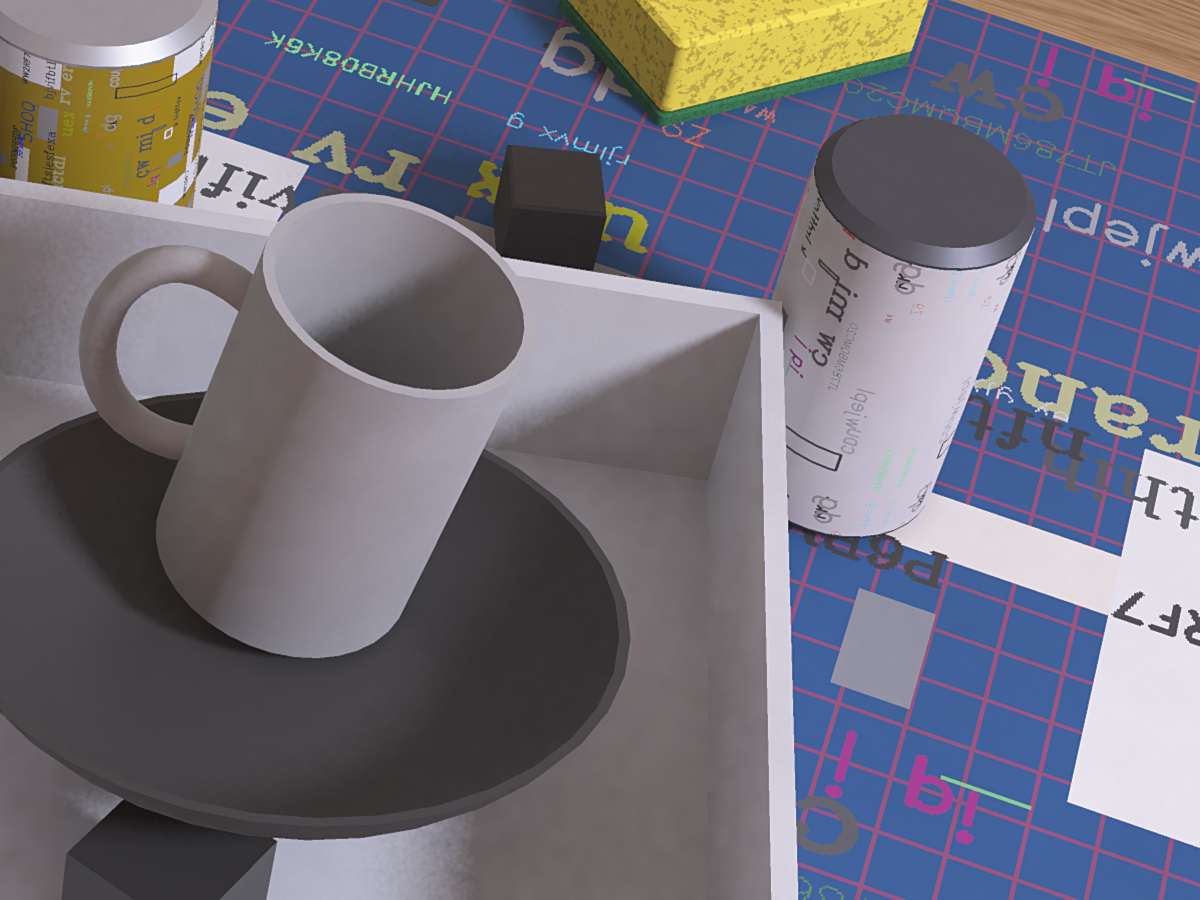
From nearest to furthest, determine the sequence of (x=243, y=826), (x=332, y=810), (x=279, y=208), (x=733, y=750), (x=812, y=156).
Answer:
(x=243, y=826)
(x=332, y=810)
(x=733, y=750)
(x=279, y=208)
(x=812, y=156)

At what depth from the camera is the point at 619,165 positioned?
3.418 feet

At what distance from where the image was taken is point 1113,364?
3.342ft

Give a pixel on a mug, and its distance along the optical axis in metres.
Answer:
(312, 438), 0.753 metres

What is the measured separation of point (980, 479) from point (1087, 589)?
52mm

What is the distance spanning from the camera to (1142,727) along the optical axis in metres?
0.906

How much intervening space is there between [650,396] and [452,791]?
0.606 ft

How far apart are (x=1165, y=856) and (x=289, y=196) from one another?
35.6cm

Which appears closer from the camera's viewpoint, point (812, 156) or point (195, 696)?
point (195, 696)

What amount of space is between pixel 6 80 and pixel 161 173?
0.057m

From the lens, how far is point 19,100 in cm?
87.4

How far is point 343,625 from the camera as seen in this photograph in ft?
2.635

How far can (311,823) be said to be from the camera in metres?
0.717

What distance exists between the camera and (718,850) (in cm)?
82.3

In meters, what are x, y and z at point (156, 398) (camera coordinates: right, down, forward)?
(-0.124, -0.014, 0.848)

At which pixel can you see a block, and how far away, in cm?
(550, 207), 97.2 cm

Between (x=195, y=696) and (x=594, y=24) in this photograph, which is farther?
(x=594, y=24)

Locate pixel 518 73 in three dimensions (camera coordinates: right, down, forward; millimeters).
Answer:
(-29, -133, 1066)

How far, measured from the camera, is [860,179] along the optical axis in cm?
86.6
